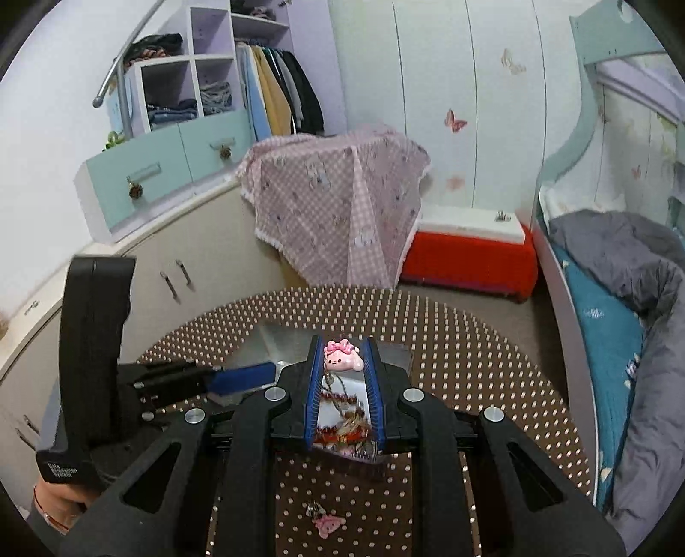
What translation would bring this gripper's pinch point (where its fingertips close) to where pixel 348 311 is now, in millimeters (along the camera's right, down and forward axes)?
(10, 2, 201)

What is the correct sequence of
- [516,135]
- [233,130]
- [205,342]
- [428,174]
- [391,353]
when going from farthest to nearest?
1. [428,174]
2. [516,135]
3. [233,130]
4. [205,342]
5. [391,353]

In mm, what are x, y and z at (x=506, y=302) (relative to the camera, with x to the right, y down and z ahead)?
(888, 117, 1218)

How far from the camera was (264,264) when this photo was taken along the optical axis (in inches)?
43.89

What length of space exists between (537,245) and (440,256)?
21.44 inches

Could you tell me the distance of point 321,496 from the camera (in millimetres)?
156

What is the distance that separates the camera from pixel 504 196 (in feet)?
3.99

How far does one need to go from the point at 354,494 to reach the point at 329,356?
0.436 ft

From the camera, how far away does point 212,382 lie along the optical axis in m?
0.16

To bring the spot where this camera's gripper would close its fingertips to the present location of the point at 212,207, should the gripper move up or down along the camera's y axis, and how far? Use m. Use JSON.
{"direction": "up", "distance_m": 0.288}

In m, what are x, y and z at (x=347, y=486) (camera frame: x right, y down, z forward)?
(0.006, 0.160, 0.161)

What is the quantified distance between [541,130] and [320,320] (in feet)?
4.79

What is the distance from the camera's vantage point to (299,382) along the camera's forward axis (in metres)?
0.09

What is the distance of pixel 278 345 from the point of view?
0.22 meters

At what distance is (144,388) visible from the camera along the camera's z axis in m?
0.11

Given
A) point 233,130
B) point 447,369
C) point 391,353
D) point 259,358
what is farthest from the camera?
point 233,130

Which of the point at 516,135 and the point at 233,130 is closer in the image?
the point at 233,130

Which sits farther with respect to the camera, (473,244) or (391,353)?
(473,244)

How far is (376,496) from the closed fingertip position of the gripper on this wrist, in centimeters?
13.2

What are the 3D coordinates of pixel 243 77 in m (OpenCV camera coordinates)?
(-0.424, -0.890, 0.858)

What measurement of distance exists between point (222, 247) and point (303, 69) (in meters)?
1.09

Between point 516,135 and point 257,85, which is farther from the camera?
point 516,135

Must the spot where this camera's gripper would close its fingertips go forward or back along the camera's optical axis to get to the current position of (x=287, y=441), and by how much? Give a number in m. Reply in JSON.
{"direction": "back", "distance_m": 0.065}

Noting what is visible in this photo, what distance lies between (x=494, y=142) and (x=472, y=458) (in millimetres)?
1489

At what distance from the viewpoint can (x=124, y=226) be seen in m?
0.61

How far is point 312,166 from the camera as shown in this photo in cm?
83.4

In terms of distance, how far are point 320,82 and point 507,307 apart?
5.147 feet
